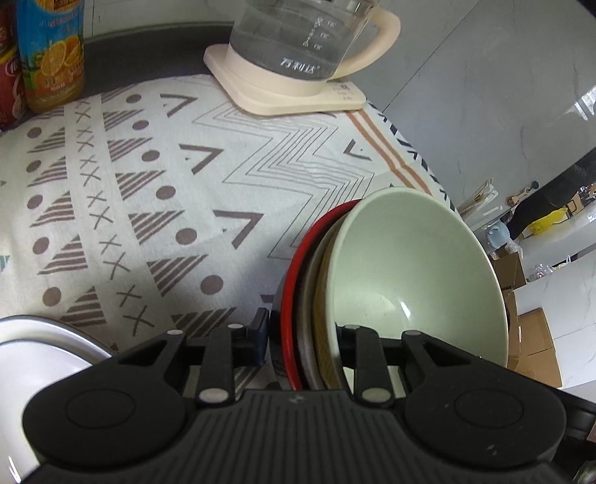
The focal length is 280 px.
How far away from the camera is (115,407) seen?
47 mm

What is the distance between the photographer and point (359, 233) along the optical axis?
175 millimetres

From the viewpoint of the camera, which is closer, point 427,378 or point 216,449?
point 216,449

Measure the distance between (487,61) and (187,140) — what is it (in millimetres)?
894

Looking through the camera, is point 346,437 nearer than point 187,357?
Yes

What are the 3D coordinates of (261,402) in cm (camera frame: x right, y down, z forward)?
(-0.8, 3.6, 5.8)

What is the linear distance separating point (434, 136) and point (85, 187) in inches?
38.73

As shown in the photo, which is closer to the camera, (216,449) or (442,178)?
(216,449)

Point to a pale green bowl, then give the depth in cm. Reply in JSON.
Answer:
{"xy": [413, 276], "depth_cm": 19.7}

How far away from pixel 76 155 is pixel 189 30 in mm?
237

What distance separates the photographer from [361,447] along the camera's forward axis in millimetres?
43

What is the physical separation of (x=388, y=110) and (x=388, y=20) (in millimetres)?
748

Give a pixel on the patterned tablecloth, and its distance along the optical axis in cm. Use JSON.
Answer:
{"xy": [149, 186], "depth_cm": 20.5}

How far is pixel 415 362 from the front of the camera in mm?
76

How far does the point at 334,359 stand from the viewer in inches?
3.77

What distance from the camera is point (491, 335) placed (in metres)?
0.149

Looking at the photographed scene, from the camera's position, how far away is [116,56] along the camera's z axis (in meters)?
0.226

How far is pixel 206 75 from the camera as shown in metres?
0.283

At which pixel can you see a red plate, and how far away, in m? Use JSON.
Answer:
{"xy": [292, 282], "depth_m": 0.125}

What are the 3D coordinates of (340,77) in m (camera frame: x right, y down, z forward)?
(0.072, -0.266, 0.370)
